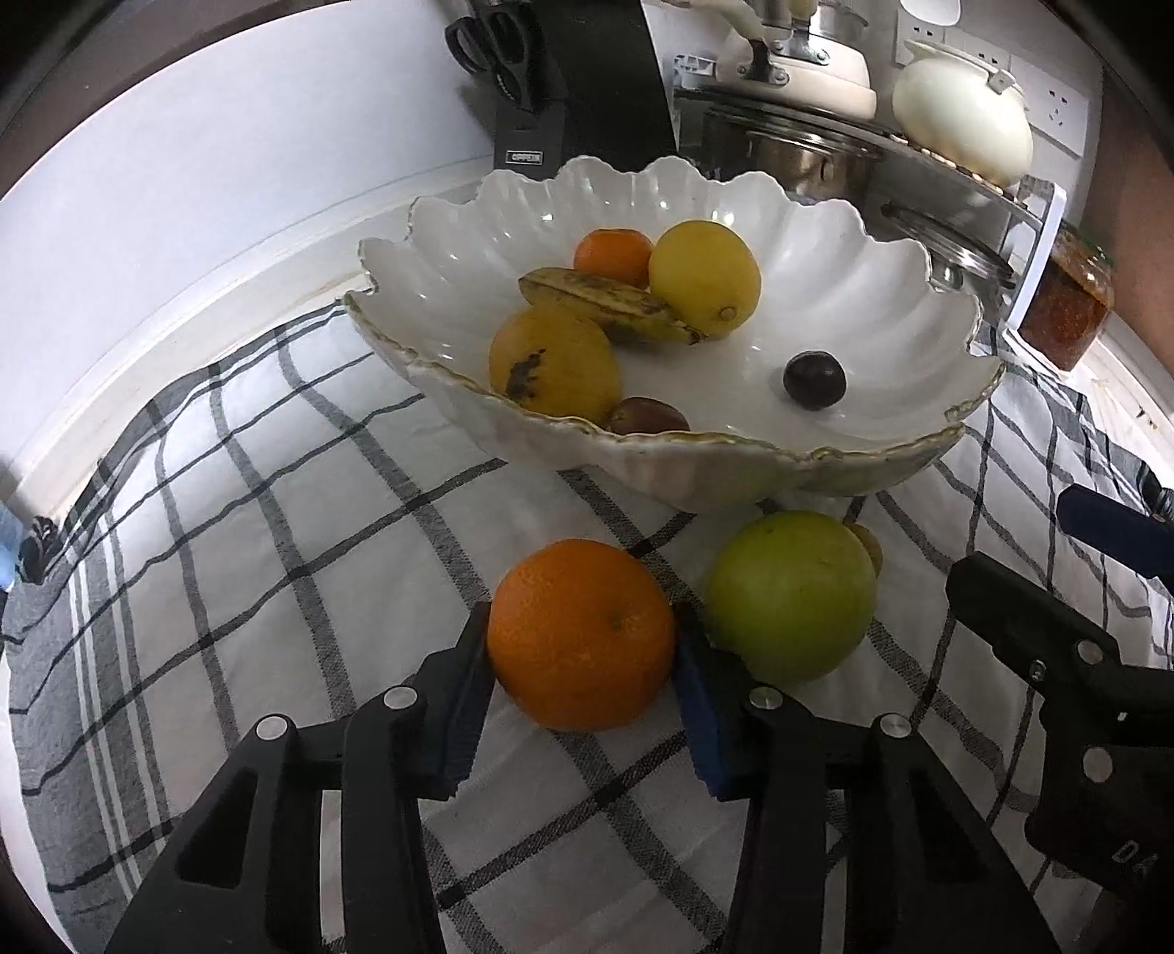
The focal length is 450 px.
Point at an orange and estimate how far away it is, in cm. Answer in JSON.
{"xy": [580, 635], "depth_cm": 9.2}
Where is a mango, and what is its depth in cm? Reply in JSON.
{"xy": [555, 362], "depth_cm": 13.1}
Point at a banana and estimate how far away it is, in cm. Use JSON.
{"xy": [610, 307], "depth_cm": 18.4}
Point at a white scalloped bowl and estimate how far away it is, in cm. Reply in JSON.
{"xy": [866, 294], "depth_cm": 20.2}
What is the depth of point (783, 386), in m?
0.189
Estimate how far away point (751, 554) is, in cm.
10.3
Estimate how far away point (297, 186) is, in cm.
23.1
